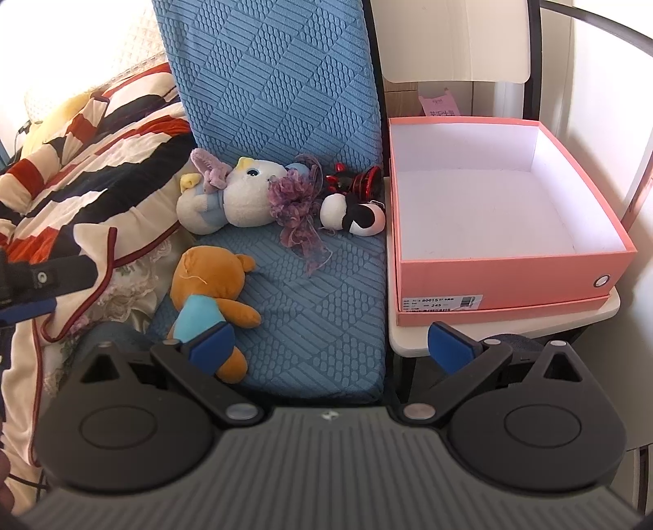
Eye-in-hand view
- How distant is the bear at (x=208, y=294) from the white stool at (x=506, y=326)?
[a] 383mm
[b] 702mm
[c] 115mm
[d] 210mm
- a
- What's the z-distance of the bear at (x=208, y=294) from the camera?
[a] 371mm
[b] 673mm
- a
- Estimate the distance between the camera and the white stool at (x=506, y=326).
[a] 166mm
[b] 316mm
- b
